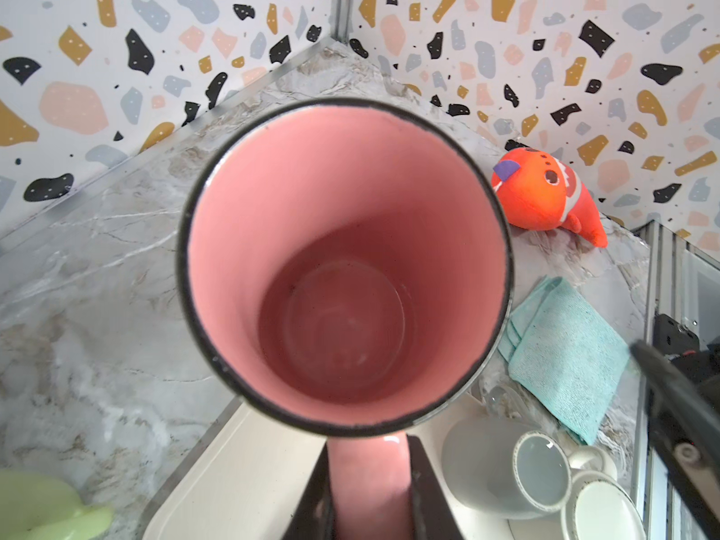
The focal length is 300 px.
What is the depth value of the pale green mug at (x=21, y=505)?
Around 0.184 m.
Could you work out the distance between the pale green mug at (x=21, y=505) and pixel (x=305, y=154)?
Around 0.258 m.
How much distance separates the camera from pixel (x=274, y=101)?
Around 0.511 m.
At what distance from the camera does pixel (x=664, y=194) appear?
Around 0.539 m.
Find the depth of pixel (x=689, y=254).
Around 0.550 m.
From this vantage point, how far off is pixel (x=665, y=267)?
Around 0.518 m.
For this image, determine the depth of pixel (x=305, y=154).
Around 0.102 m.
